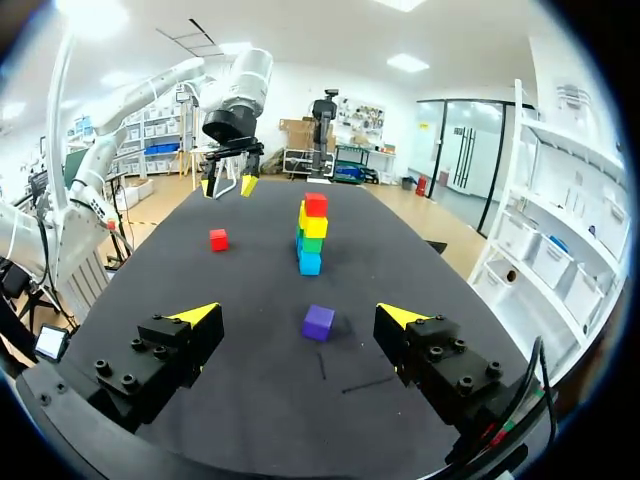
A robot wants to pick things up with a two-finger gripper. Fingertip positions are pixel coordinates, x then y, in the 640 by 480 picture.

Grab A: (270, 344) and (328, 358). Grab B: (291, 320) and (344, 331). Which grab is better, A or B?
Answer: B

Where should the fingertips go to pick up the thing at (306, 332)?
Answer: [[297, 320], [338, 333]]

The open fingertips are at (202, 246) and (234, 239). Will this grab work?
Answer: Yes

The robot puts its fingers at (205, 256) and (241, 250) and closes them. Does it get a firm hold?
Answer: No

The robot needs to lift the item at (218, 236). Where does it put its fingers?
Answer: [[206, 245], [231, 241]]

